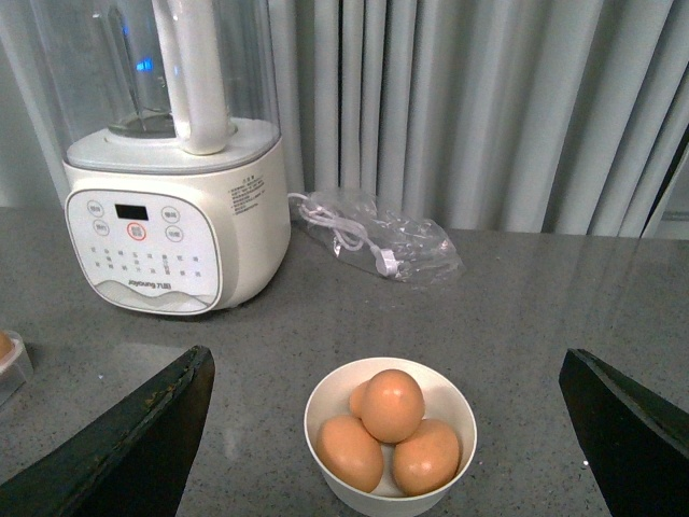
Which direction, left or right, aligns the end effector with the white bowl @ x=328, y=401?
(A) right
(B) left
B

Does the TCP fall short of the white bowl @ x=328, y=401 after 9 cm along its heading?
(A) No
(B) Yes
B

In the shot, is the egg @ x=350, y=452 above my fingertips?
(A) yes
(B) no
B

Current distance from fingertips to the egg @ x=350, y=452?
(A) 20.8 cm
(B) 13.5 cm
A

